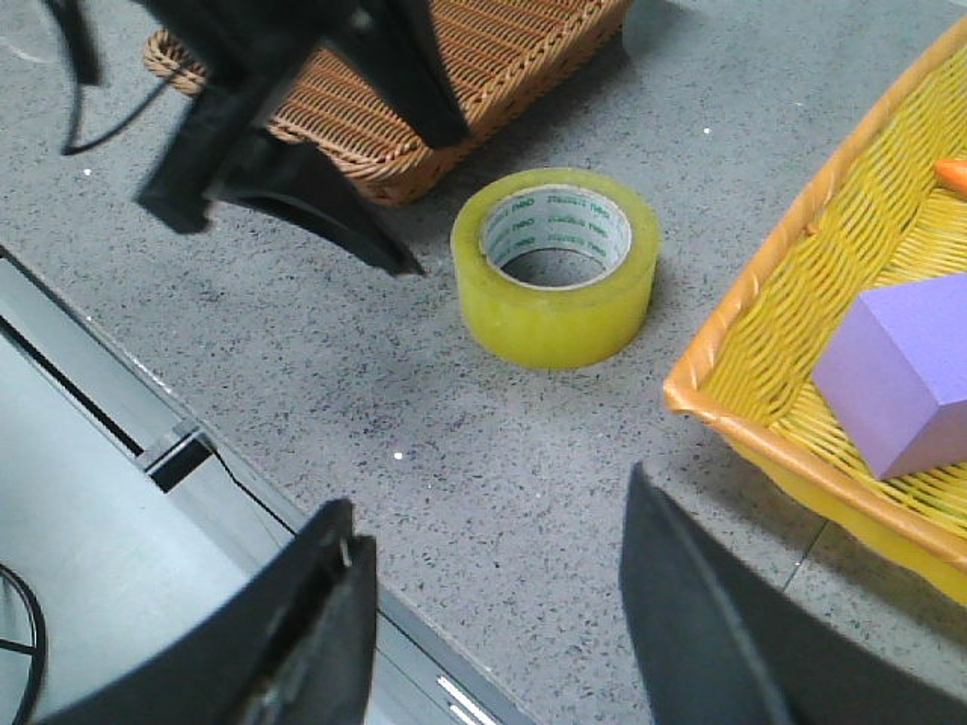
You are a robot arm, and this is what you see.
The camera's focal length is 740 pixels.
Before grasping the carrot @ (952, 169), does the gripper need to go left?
No
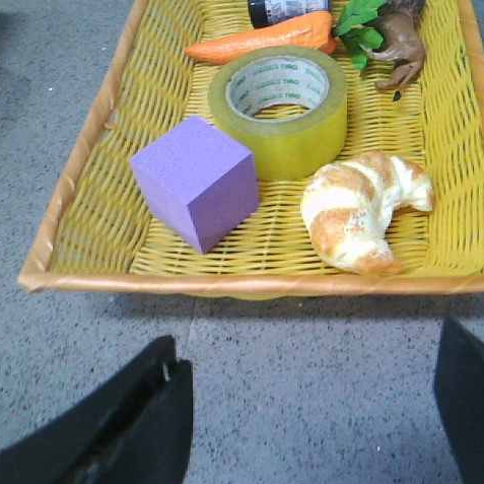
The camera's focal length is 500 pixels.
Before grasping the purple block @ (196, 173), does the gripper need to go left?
Yes
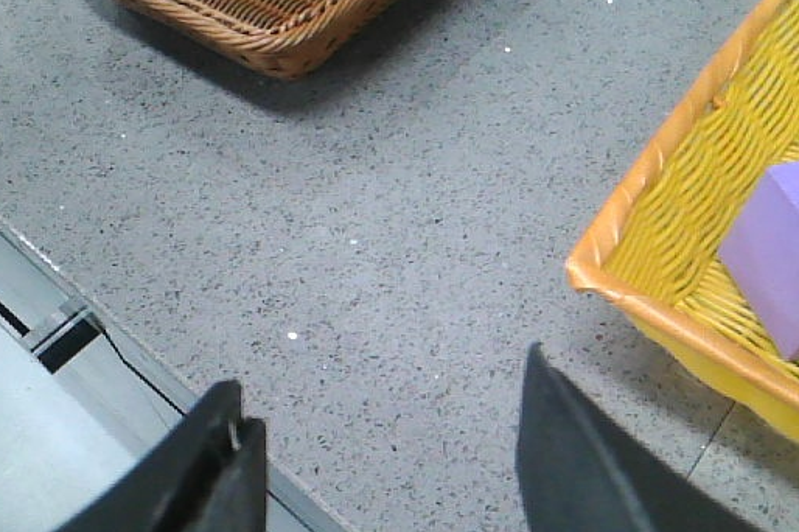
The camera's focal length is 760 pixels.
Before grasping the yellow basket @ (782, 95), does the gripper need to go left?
No
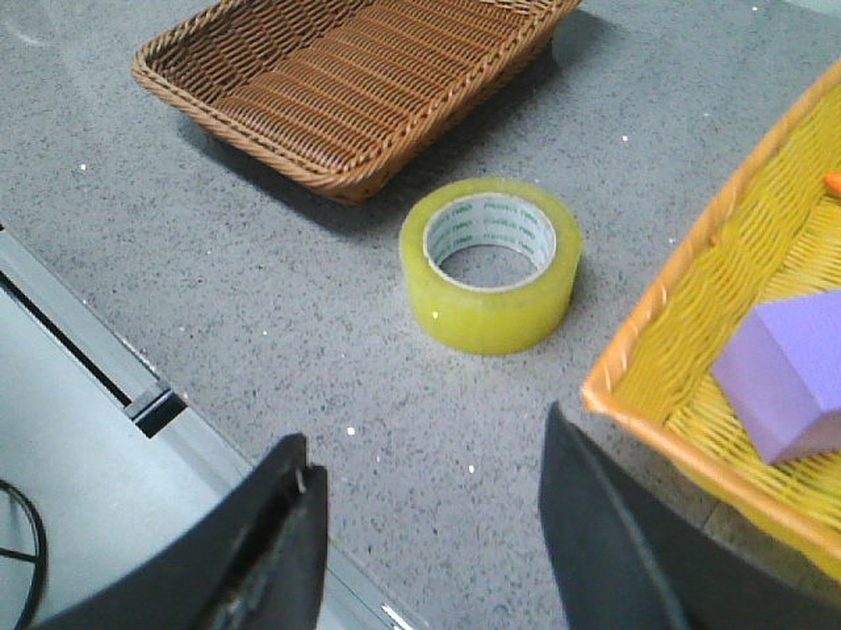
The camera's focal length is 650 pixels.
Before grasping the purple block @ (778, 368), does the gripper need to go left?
No
